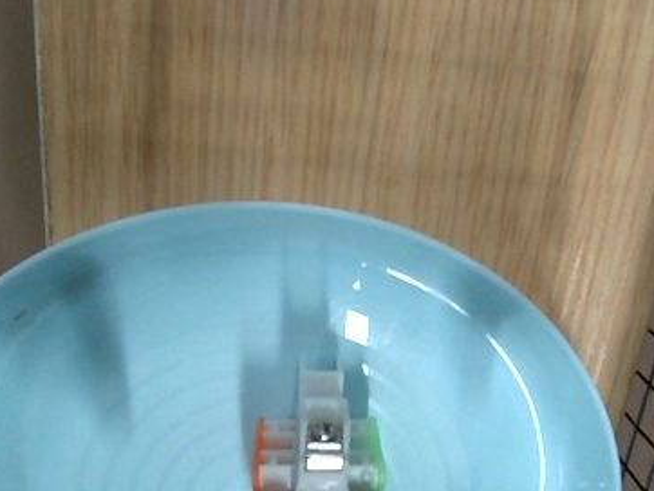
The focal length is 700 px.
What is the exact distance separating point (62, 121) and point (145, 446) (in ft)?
0.28

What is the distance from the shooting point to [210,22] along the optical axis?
15.6 cm

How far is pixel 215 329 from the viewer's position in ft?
0.57

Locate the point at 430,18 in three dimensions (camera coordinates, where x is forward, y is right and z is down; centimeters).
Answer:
(15.7, 2.3, -5.0)

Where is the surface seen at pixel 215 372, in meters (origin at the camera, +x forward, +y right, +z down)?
(0.178, -0.028, 0.032)

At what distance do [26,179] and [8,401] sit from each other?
0.17m

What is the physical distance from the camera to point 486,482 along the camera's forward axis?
0.618 feet

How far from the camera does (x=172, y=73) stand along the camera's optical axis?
15.9 centimetres

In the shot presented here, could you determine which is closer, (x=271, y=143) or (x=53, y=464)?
(x=271, y=143)

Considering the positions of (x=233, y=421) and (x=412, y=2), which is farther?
(x=233, y=421)

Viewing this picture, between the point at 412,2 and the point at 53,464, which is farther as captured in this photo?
the point at 53,464

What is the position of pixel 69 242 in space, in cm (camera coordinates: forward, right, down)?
(14.4, -5.1, 0.0)

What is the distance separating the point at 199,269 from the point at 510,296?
0.236 ft

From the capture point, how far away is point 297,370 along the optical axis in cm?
17.5

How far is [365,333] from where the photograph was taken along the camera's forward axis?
0.17 m

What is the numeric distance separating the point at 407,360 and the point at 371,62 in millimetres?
73

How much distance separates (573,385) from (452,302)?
0.119 feet

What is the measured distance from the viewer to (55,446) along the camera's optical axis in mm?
183

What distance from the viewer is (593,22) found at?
0.522ft

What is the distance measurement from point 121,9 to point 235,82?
27 millimetres

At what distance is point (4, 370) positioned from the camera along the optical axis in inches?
6.67
